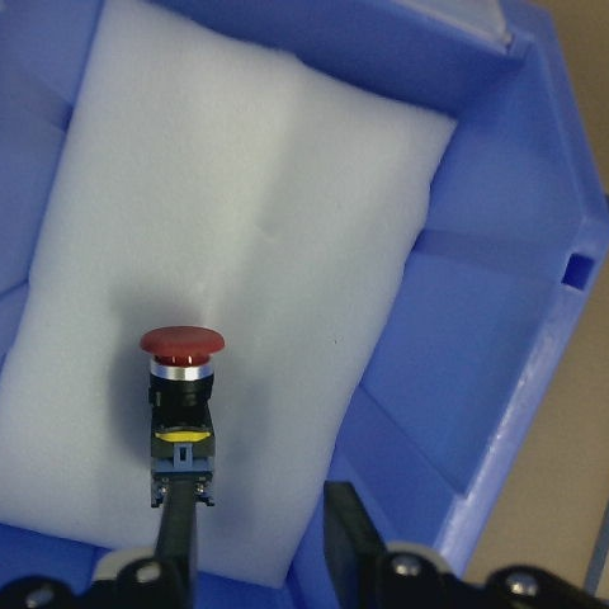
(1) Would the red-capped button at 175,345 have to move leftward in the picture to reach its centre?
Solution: no
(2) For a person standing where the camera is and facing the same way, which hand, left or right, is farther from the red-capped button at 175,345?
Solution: right
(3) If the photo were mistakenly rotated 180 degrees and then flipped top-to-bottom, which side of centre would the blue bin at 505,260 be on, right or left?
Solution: left
